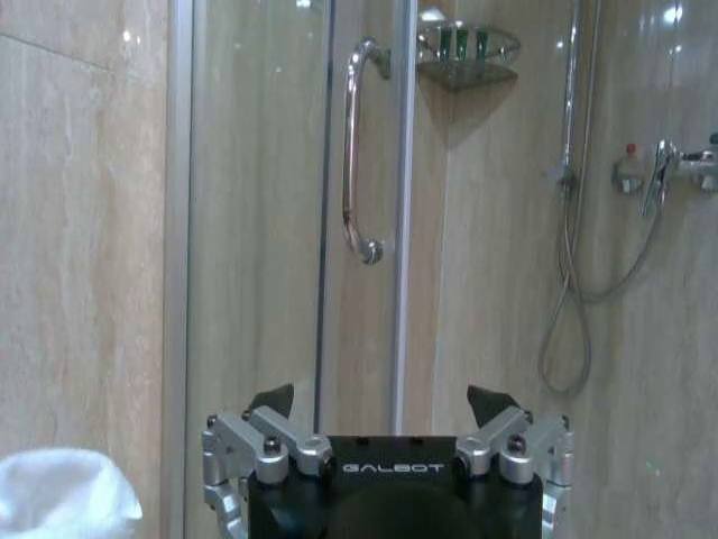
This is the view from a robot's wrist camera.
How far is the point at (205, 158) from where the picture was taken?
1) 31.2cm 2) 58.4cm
2

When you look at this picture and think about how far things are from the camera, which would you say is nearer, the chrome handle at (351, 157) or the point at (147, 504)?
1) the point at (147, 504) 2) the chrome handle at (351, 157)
2

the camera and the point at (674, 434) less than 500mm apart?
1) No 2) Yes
1

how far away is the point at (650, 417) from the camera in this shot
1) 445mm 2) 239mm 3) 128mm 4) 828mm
4

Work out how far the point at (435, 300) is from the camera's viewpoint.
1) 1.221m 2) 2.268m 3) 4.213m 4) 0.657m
1

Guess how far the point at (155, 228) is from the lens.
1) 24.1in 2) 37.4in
1

